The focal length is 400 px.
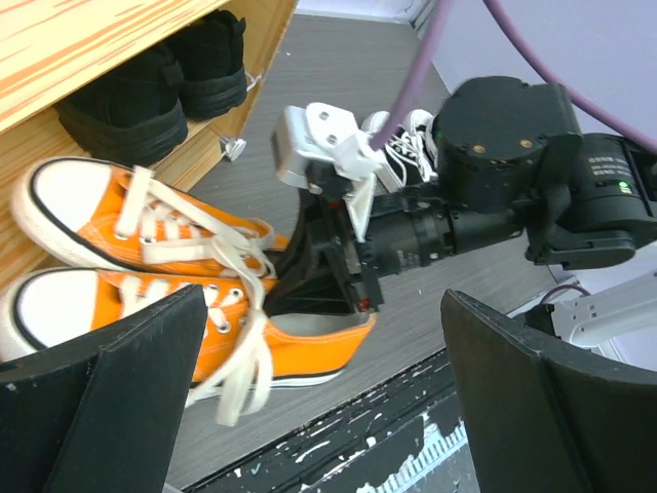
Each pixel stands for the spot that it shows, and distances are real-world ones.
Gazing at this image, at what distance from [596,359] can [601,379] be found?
2.1cm

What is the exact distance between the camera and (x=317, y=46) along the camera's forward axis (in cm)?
79.8

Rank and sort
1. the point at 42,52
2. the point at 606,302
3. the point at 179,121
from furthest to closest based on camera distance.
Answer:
the point at 606,302, the point at 179,121, the point at 42,52

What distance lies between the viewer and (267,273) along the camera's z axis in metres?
0.310

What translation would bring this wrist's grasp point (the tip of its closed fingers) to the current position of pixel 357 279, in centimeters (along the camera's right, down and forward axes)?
(2.3, 0.5, 13.1)

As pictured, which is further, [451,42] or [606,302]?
[451,42]

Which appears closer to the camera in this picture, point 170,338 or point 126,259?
point 170,338

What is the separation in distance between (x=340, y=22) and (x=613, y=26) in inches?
20.19

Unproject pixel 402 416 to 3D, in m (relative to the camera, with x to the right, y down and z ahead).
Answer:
(0.105, 0.236, 0.563)

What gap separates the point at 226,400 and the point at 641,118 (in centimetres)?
82.4

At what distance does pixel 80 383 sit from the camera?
0.073 m

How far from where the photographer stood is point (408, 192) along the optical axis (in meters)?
0.272

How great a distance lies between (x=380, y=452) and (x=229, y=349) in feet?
1.150

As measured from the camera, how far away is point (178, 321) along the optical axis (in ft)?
0.397

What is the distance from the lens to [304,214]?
0.893ft

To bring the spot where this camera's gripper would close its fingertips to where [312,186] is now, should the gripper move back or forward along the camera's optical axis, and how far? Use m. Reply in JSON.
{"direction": "forward", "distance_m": 0.063}

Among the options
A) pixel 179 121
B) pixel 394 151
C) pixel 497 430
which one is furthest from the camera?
pixel 394 151

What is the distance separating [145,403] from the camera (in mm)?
99

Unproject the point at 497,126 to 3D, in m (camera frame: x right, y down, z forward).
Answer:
(0.085, -0.061, 0.202)

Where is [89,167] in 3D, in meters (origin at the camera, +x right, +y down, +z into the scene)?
(-0.168, -0.057, 0.281)

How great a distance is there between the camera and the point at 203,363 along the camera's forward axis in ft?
0.856

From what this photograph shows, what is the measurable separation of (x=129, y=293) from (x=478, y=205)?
0.726ft

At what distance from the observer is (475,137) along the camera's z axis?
20.3 centimetres

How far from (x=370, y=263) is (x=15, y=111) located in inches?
7.60

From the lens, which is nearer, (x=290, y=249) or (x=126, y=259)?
(x=126, y=259)

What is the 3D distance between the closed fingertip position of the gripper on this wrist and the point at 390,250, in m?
0.126

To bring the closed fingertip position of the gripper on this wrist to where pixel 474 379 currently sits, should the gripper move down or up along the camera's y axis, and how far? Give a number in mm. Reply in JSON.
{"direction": "down", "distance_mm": 21}
